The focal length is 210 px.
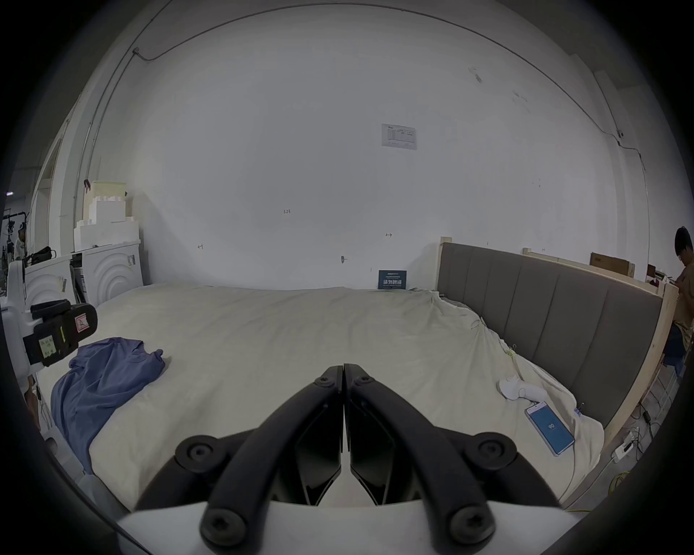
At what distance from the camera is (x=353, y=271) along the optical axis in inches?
48.58

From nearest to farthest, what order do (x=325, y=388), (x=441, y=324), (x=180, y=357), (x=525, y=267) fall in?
(x=325, y=388) → (x=180, y=357) → (x=525, y=267) → (x=441, y=324)

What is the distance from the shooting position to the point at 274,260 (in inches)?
47.39

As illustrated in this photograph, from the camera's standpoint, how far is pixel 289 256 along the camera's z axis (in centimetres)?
120.2

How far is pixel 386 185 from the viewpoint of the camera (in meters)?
1.127

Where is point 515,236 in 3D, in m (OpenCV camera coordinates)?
(1.280, -0.320, 1.199)

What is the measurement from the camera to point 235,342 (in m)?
0.564

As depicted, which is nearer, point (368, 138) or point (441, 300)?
point (441, 300)

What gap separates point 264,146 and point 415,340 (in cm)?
132.0

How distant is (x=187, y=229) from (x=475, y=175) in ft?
6.618

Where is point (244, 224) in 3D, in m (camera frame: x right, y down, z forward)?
(-0.641, -0.335, 1.148)

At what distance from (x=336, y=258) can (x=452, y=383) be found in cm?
94.2

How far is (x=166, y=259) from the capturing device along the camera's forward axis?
1.168 metres

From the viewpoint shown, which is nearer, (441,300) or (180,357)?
(180,357)

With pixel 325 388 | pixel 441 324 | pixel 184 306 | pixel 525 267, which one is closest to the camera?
pixel 325 388

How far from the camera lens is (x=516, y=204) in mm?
1144

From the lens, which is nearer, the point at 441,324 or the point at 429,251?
the point at 441,324

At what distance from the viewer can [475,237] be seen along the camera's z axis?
1202 mm

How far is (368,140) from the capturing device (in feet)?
3.473

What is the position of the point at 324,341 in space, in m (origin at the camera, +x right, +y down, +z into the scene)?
(-0.071, 0.196, 0.614)

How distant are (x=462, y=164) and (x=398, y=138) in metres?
0.462

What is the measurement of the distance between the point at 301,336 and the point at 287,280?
65.6cm

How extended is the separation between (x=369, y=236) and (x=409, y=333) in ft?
2.271
